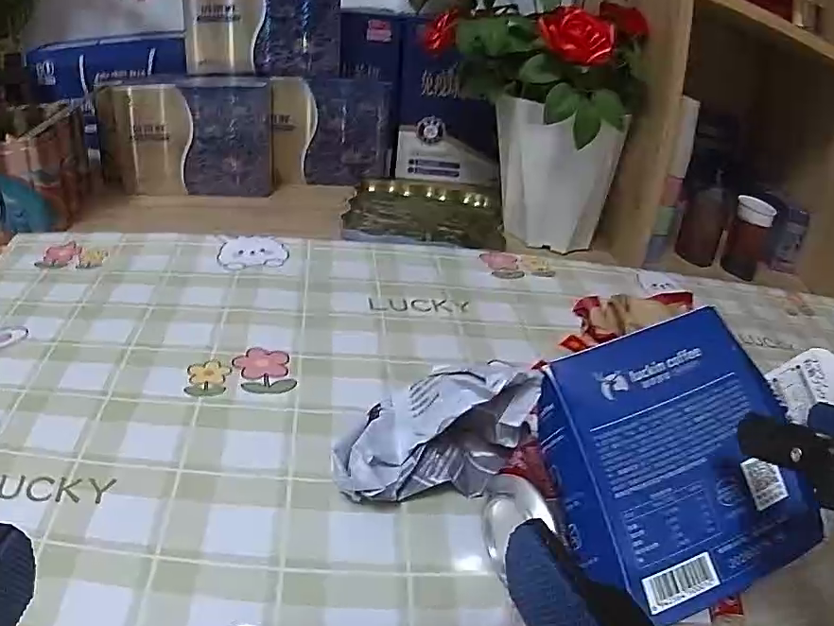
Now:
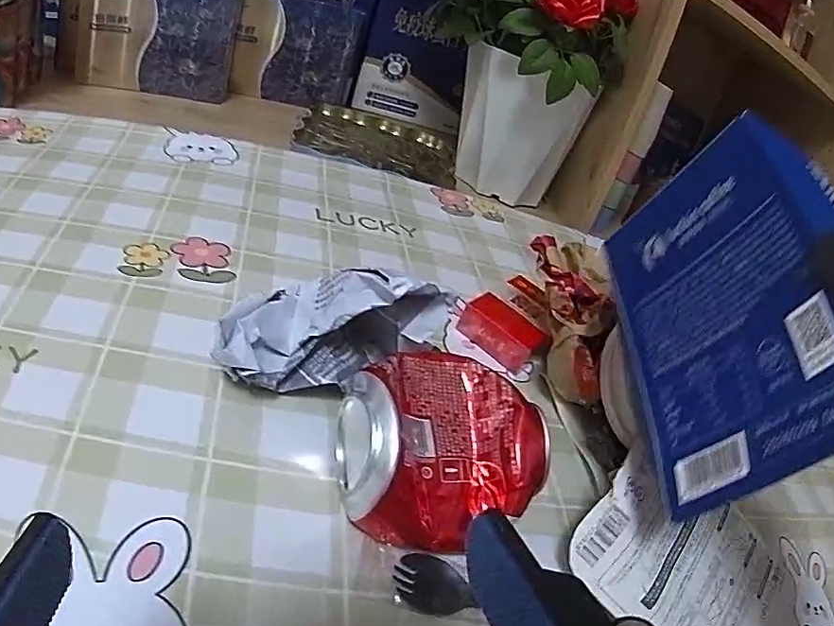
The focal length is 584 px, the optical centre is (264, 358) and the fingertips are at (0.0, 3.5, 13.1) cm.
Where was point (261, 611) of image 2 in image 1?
out of view
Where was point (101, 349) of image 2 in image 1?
[175, 472]
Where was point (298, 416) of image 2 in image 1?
[363, 516]
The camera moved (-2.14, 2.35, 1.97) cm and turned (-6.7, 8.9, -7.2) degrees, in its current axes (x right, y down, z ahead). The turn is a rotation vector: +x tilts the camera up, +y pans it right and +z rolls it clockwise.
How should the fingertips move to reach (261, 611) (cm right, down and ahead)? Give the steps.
Same point in image 1: out of view, so can't triangulate
Depth ~ 22.0 cm
Right of the camera ~ -0.1 cm
Down from the camera ~ 10.2 cm
Offset = (right, down, depth) - fingertips = (-0.1, 10.2, 22.0) - (0.0, 3.5, 13.1) = (-0.1, 6.7, 8.9) cm
Between the fingers? no
